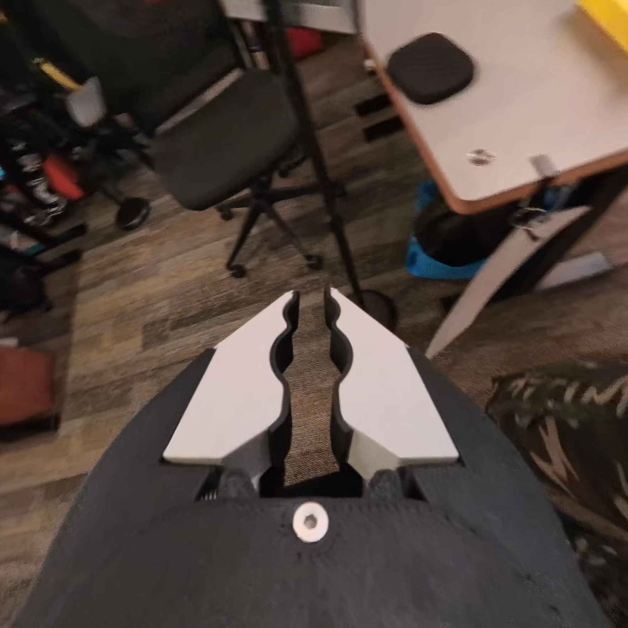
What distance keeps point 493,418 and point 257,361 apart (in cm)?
79.8

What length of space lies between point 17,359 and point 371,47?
1890 mm

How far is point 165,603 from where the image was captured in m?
0.039

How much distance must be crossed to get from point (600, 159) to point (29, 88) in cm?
222.1

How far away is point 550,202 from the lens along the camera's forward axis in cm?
68.4

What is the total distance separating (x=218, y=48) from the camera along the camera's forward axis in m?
1.030

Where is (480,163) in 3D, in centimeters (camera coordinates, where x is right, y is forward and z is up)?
(27.1, 47.5, 24.2)

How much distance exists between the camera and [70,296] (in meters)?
1.717

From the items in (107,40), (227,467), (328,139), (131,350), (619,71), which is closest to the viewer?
(227,467)

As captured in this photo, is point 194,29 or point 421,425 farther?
point 194,29

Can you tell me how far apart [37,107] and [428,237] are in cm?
195.7

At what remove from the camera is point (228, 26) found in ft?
3.294

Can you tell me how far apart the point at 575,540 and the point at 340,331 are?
0.741 m

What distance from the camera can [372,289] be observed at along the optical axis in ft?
3.971

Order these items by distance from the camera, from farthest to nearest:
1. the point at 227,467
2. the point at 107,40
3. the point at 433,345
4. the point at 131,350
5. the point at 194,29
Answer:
the point at 131,350 → the point at 194,29 → the point at 107,40 → the point at 433,345 → the point at 227,467

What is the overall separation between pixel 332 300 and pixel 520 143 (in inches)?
21.36

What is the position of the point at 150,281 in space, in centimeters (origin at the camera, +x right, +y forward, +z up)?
(-90.1, 158.6, 17.4)

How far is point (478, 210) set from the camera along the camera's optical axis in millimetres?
471

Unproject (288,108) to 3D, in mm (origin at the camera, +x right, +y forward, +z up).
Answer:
(-79, 912, 633)

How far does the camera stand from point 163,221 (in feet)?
5.719

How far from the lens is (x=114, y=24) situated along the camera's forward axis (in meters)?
0.866

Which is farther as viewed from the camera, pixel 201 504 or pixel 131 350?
pixel 131 350

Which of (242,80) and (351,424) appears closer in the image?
(351,424)
